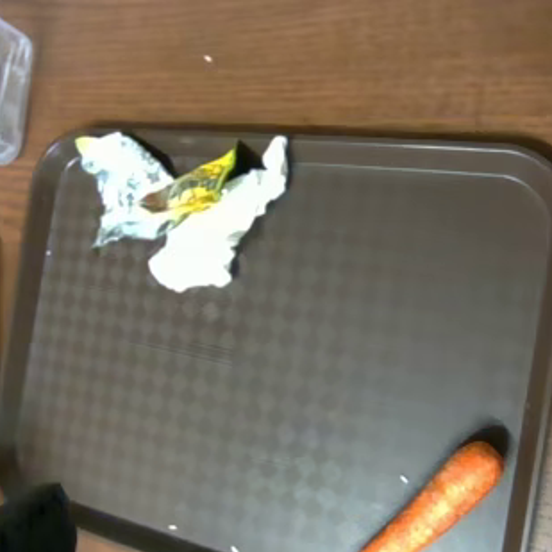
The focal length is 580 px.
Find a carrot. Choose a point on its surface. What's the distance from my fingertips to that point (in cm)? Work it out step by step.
Where the fingertips would meet: at (339, 531), depth ~ 9.5 cm
Carrot: at (467, 476), depth ~ 31.8 cm
Ahead = object depth - fingertip depth = 31.8 - 9.5 = 22.3 cm
Right of the fingertips ~ 6.9 cm
Down from the fingertips ~ 5.1 cm
Total distance = sqrt(ahead**2 + right**2 + down**2) = sqrt(22.3**2 + 6.9**2 + 5.1**2) = 23.9 cm
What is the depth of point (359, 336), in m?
0.373
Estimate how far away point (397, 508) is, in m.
0.357
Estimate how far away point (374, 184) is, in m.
0.376
